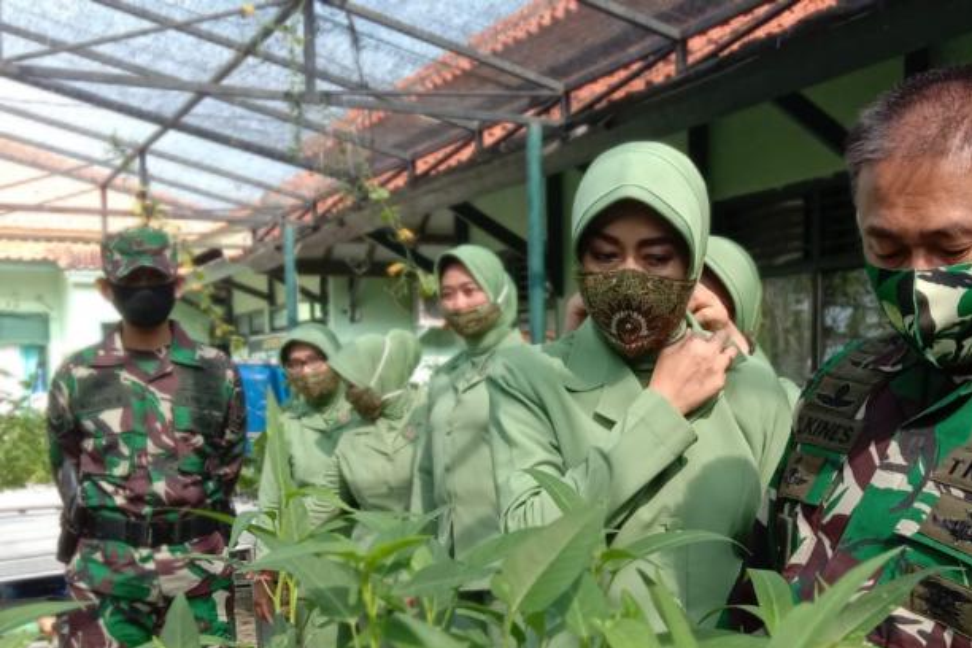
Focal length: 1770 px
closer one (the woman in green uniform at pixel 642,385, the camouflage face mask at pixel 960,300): camouflage face mask
